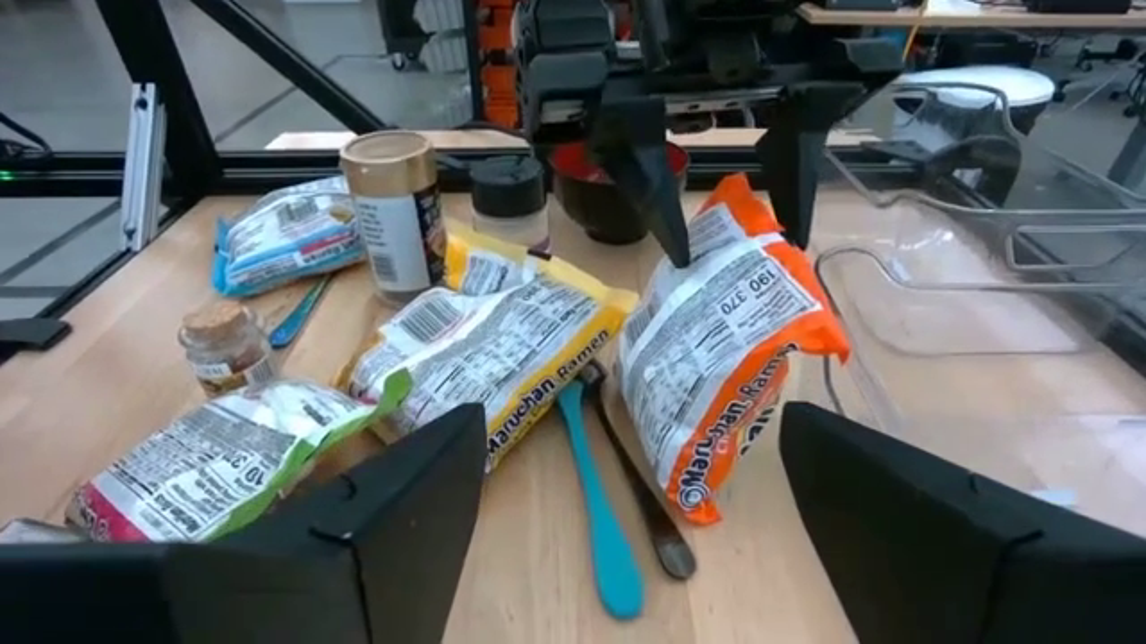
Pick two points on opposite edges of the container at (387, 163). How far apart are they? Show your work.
Physical size: about 5.6 cm
Edges: (357, 226), (440, 203)
Size in the image = sqrt((440 - 357)^2 + (226 - 203)^2) = 86 px
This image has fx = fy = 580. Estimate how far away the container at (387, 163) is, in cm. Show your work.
Distance from the camera = focal length * physical size / size in the image = 580 * 5.6 / 86 = 37.8 cm
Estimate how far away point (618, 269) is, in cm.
46.2
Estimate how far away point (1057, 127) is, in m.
2.967
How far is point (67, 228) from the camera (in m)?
0.579
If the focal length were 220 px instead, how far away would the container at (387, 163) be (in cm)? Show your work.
Distance from the camera = focal length * physical size / size in the image = 220 * 5.6 / 86 = 14.3 cm
